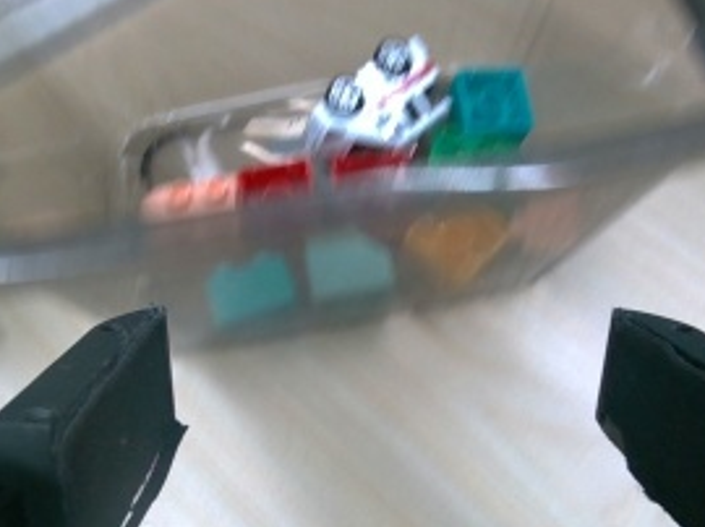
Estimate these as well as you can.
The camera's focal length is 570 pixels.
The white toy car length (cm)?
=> 6.2 cm
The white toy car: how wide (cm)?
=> 3.6 cm
